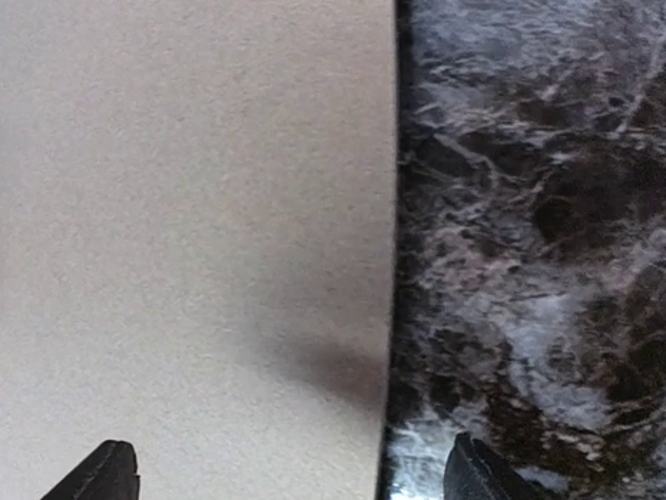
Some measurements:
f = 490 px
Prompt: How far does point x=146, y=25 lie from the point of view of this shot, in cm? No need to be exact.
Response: approximately 14 centimetres

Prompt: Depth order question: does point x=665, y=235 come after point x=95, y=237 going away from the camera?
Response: no

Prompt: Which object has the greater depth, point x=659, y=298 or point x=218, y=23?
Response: point x=218, y=23

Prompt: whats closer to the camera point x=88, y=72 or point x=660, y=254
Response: point x=660, y=254

